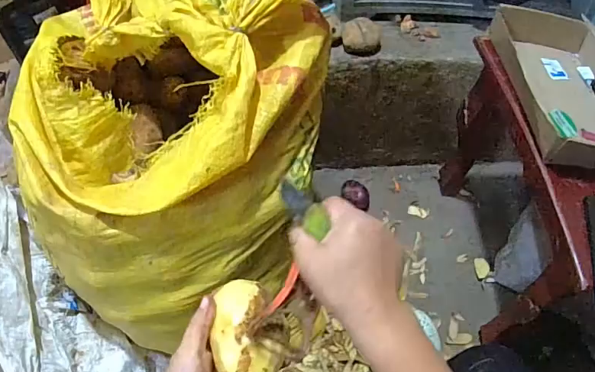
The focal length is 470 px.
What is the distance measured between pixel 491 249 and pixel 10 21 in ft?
3.408

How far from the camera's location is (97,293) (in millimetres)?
595

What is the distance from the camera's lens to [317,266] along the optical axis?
0.347m

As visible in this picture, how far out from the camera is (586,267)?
1.733 ft

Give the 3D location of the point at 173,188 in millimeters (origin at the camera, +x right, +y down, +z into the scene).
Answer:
(-129, 1, 480)

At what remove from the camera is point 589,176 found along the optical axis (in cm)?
59.8

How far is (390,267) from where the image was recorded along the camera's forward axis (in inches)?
13.97

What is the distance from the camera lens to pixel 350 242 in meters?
0.350

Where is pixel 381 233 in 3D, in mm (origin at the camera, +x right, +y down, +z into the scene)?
(65, 35, 361)

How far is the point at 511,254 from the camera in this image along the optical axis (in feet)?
3.010

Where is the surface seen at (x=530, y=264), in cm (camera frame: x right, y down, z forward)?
(48.4, 13.1, 87.5)

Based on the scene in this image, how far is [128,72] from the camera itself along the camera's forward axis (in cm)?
68.5

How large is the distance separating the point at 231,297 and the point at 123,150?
307 mm

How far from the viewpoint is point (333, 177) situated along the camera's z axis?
41.71 inches

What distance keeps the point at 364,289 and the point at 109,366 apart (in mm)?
585
